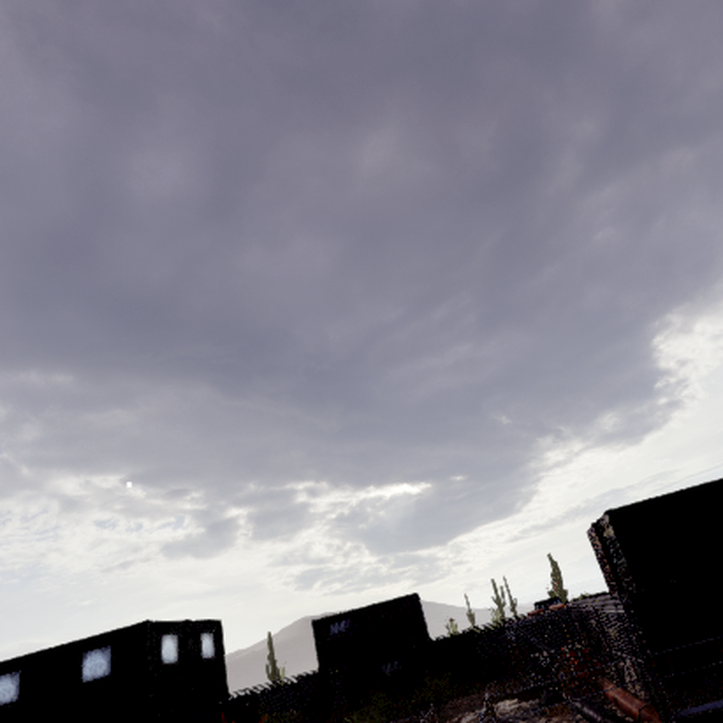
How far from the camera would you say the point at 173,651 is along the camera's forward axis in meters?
17.7

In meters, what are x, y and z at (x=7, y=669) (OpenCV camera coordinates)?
(-10.31, 9.23, 17.15)

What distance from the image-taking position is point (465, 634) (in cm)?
2988

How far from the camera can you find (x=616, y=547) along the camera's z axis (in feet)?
63.0

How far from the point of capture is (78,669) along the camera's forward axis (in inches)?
655

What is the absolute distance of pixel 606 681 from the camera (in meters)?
16.6

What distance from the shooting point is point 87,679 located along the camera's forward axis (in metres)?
16.5

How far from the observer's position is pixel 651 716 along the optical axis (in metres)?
12.6

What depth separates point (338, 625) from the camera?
103 ft

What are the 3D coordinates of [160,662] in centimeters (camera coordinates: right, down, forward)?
(-583, 905, 1694)

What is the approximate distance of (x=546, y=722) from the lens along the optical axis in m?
15.4

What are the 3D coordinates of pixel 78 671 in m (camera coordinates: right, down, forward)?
(-8.05, 9.07, 16.63)

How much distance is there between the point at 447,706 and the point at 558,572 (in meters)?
59.1
